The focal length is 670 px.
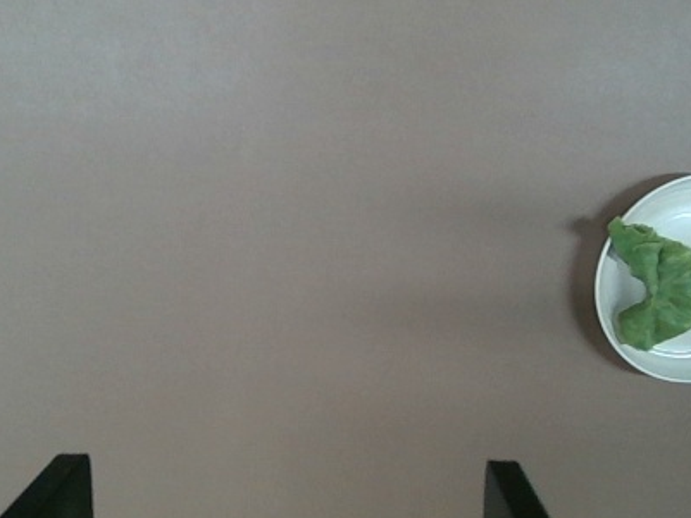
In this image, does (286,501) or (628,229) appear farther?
(286,501)

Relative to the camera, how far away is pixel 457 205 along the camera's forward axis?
0.61 m

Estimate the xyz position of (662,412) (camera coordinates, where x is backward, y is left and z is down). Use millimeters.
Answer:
(-666, -312, 151)

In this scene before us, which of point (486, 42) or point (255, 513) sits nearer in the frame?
point (486, 42)

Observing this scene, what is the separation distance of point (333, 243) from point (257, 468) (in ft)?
0.79

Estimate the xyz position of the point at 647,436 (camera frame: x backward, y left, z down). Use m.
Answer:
(-0.671, -0.299, 0.176)

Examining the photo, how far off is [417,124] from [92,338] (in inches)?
14.31

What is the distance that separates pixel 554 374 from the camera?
65.3 cm

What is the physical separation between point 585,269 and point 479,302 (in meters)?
0.10

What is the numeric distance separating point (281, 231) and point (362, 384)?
168 mm

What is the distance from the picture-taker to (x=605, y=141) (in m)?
0.61

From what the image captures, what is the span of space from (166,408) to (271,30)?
0.37 m

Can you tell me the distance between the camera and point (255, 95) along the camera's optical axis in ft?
1.93

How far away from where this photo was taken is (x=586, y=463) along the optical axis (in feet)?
2.21

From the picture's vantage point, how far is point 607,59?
23.26 inches

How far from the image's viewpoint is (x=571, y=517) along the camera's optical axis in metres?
0.69

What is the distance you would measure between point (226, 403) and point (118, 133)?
274 mm

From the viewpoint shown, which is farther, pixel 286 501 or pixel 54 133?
pixel 286 501

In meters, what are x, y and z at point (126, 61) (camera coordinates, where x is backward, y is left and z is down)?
(-0.576, 0.192, -0.174)

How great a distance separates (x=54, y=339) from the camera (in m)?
0.63

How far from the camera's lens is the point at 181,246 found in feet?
2.01
